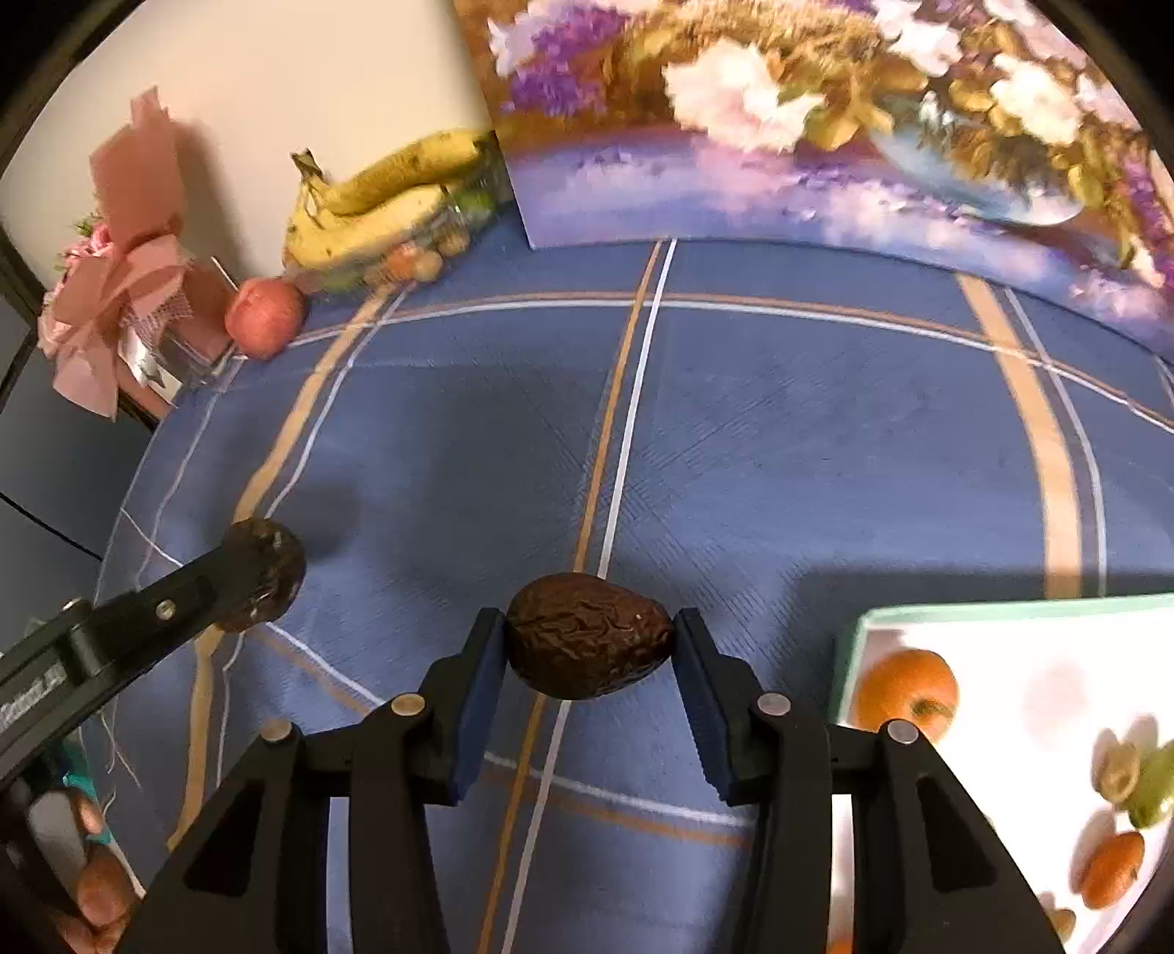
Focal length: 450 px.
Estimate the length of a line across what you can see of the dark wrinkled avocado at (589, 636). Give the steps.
True span ~ 3.4 cm
Endpoints: (589, 574), (589, 698)
Span in pixels = 698 - 574 = 124 px
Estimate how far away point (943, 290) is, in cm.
17.8
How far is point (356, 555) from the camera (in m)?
0.199
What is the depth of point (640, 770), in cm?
13.2
